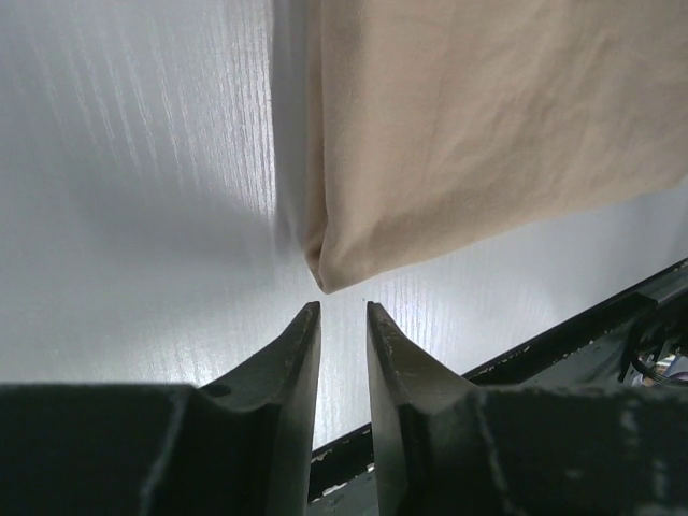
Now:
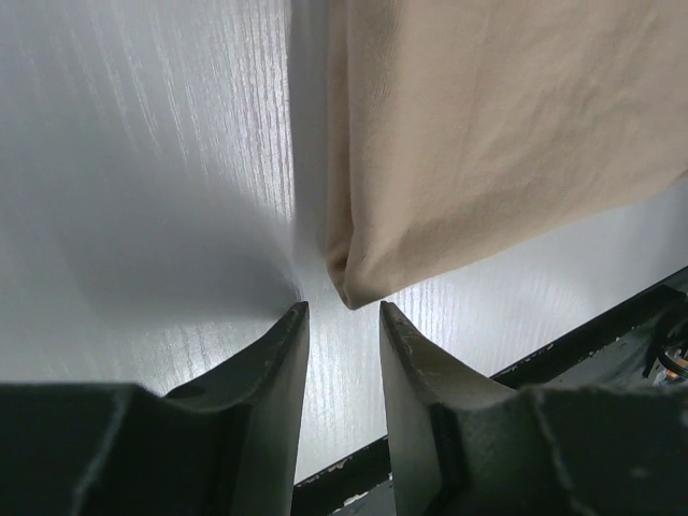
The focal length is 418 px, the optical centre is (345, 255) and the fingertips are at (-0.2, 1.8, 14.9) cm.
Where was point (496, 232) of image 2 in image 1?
[461, 227]
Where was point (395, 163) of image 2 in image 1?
[366, 159]
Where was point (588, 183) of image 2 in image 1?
[549, 185]
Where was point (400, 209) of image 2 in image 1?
[370, 201]
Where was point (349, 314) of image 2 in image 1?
[325, 299]
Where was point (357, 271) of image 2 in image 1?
[331, 256]
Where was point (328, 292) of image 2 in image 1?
[306, 279]
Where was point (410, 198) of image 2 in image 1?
[379, 191]
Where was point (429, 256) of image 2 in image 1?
[398, 246]
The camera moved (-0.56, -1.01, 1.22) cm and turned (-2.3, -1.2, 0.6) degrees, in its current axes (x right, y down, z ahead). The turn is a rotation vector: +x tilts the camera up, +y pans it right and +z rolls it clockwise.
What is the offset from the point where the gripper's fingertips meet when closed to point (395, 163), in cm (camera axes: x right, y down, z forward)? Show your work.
Match in image 1: (366, 159)
Lens distortion: small
Corrected for the turn = (366, 159) rotated by (2.3, 1.2, -0.6) degrees = (374, 141)
Disparity in y = 141 - 163 = -22 px
Pixels from centre = 141 - 255 = -114 px
Depth = (focal length × move down - pixels from centre × move ahead) / disparity = (418 × (-1.01) - (-114) × 1.22) / (-22) = (-422.18 - (-139.08)) / (-22) = -283.1 / (-22) = 12.9 cm
Right of the camera = (x - centre x) × depth / focal length = (395 - 345) × 12.9 / 418 = 1.5 cm
Down from the camera = (y - centre y) × depth / focal length = (163 - 255) × 12.9 / 418 = -2.8 cm
From the fingertips = (right, down, depth) - fingertips = (1.5, -2.8, 12.9) - (-0.2, 1.8, 14.9) = (1.7, -4.6, -2.0) cm
Between the fingers? no
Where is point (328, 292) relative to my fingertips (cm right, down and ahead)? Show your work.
Match in image 1: (306, 279)
Lens distortion: small
Corrected for the turn = (306, 279) rotated by (2.3, 1.2, -0.6) degrees = (315, 263)
Disparity in y = 263 - 292 = -29 px
Pixels from centre = 263 - 255 = 8 px
Depth = (focal length × move down - pixels from centre × move ahead) / disparity = (418 × (-1.01) - 8 × 1.22) / (-29) = (-422.18 - 9.76) / (-29) = -431.94 / (-29) = 14.9 cm
Right of the camera = (x - centre x) × depth / focal length = (328 - 345) × 14.9 / 418 = -0.6 cm
Down from the camera = (y - centre y) × depth / focal length = (292 - 255) × 14.9 / 418 = 1.3 cm
From the fingertips = (right, down, depth) - fingertips = (-0.6, 1.3, 14.9) - (-0.2, 1.8, 14.9) = (-0.4, -0.5, 0.0) cm
Between the fingers? yes
